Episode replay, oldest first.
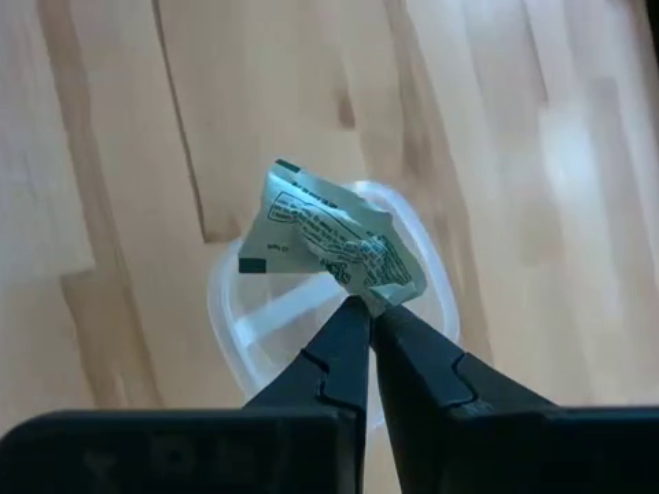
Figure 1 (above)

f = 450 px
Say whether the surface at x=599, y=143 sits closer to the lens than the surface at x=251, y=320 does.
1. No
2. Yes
1
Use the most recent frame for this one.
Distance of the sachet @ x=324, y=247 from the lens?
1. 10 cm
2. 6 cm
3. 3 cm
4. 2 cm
1
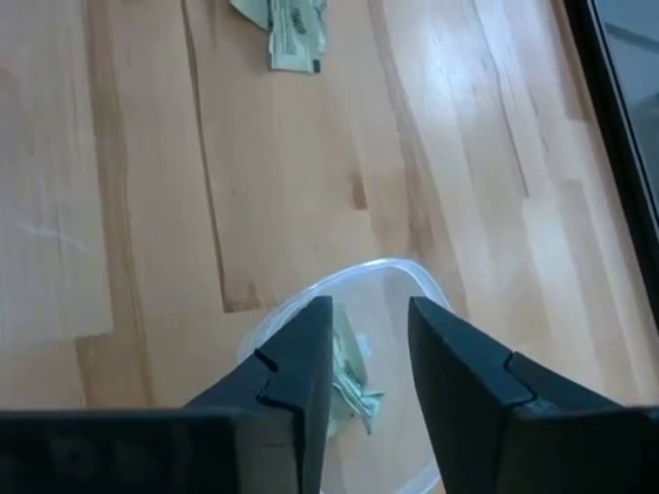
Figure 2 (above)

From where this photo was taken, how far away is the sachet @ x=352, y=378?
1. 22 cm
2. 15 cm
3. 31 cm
1
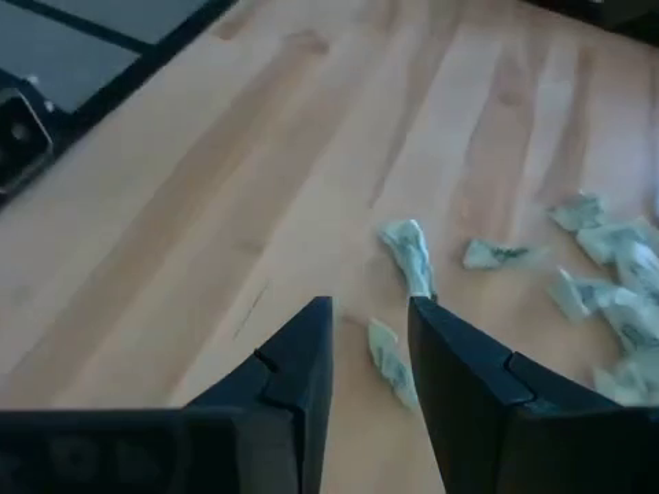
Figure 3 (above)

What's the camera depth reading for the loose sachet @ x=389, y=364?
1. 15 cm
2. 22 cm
2
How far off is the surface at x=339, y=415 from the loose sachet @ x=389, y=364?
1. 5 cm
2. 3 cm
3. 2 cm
2
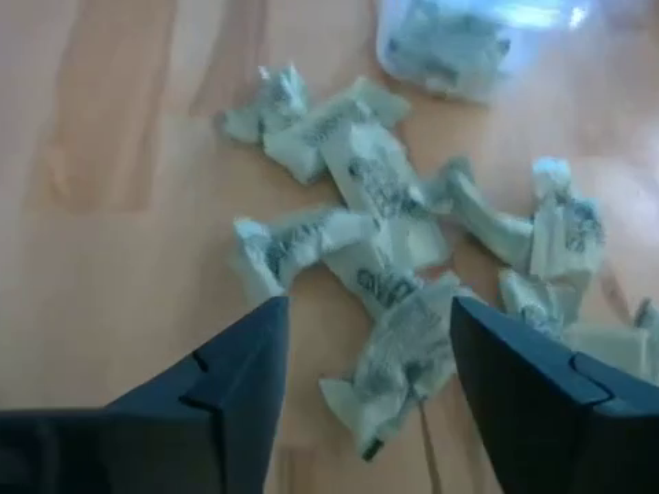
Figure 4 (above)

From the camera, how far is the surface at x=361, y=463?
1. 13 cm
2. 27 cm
1
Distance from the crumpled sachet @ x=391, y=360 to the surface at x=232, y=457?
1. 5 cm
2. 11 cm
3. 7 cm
3
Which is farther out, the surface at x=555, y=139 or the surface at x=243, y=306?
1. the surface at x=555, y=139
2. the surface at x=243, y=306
1
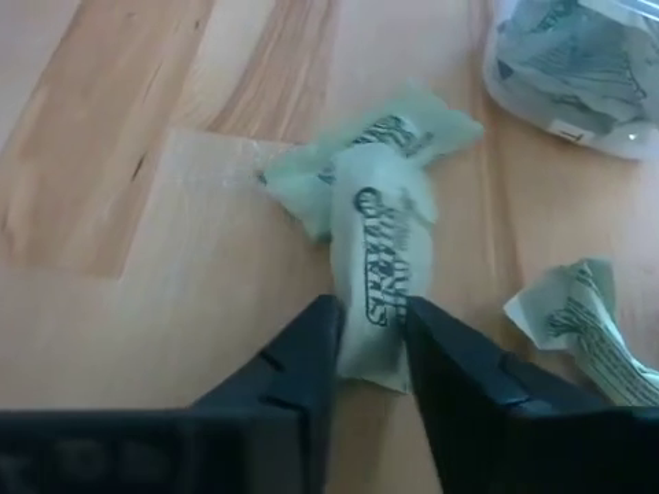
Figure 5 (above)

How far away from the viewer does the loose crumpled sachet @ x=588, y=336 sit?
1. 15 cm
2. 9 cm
2
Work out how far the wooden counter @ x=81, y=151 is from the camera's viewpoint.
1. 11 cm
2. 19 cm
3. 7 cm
1
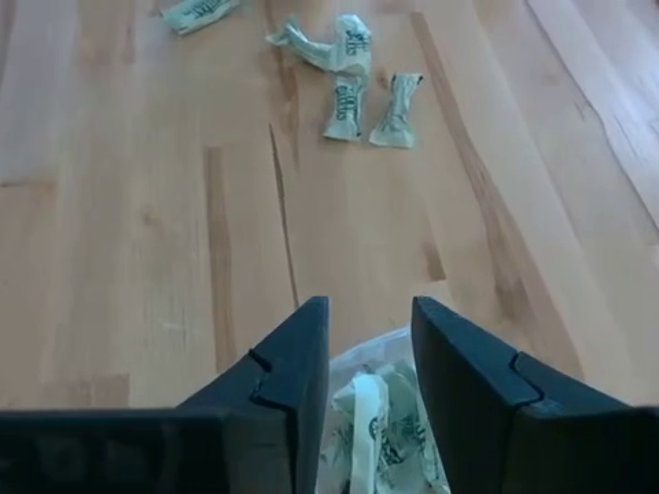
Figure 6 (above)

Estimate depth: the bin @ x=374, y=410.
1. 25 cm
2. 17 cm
2
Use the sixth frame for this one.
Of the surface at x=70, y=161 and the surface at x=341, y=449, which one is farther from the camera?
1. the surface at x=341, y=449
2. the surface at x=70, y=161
2
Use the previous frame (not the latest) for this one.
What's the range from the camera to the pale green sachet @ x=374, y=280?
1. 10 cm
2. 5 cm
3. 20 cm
1
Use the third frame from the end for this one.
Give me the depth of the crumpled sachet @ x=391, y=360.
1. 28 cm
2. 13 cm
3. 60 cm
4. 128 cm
2
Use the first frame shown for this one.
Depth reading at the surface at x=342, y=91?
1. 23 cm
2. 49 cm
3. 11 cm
1
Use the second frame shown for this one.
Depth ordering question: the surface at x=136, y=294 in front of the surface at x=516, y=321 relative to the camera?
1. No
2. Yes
2
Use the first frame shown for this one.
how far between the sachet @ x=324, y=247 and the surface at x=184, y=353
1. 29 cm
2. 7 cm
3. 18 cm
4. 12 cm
4
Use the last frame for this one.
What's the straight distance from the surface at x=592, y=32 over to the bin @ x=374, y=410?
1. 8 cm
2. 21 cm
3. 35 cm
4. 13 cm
3
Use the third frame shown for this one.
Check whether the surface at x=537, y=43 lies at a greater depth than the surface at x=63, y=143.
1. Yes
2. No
1
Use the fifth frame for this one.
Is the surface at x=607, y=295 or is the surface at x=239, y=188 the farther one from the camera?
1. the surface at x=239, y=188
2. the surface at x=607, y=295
1
